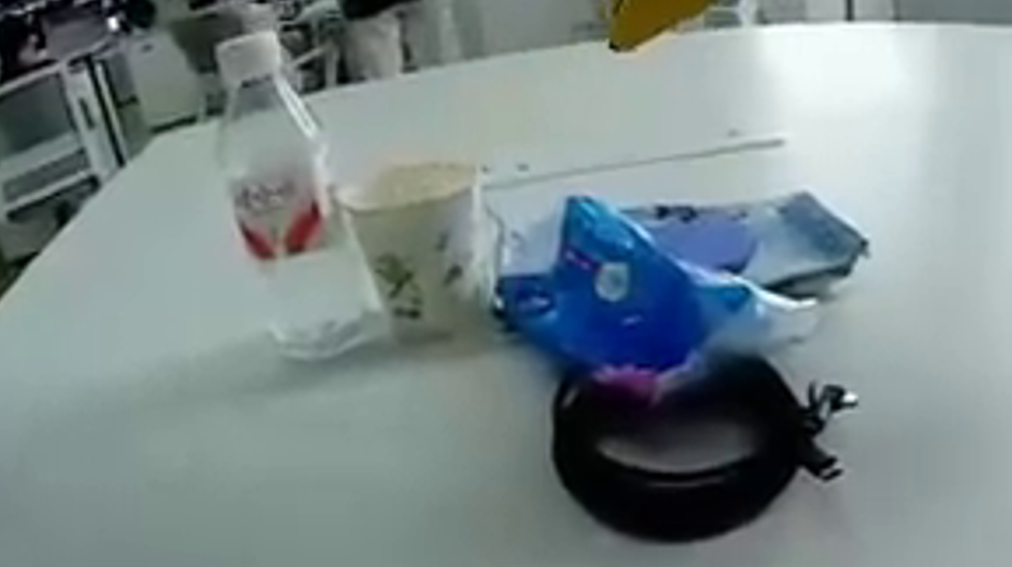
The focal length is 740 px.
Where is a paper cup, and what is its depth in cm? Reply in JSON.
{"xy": [418, 243], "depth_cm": 36.6}
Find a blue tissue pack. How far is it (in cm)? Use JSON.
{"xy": [611, 292], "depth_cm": 34.7}
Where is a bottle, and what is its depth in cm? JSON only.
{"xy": [274, 201], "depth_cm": 34.9}
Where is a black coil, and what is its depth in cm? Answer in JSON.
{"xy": [677, 446], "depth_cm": 29.2}
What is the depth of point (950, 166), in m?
0.510
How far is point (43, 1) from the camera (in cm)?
273.3
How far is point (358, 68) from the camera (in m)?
2.775
